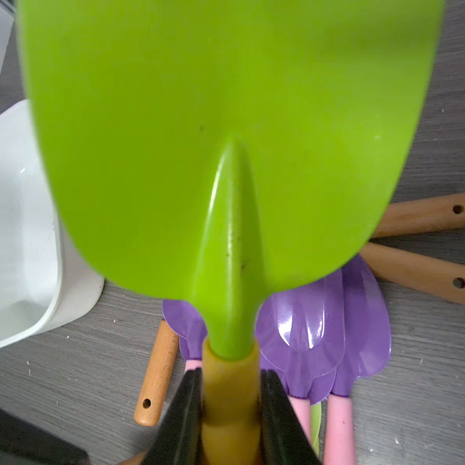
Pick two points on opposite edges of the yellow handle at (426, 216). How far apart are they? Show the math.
Actual size ≈ 2.1 cm
Edge pixels: (425, 199), (428, 231)
Size in pixels = √((428 − 425)² + (231 − 199)²) = 32 px
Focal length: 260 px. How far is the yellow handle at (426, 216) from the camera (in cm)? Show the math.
Depth = focal length × actual size / size in pixels = 260 × 2.1 / 32 = 17.1 cm
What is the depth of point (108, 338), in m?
0.284
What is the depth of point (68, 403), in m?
0.287
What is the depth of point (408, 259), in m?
0.178
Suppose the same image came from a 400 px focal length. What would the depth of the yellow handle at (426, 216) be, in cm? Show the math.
Depth = focal length × actual size / size in pixels = 400 × 2.1 / 32 = 26.2 cm
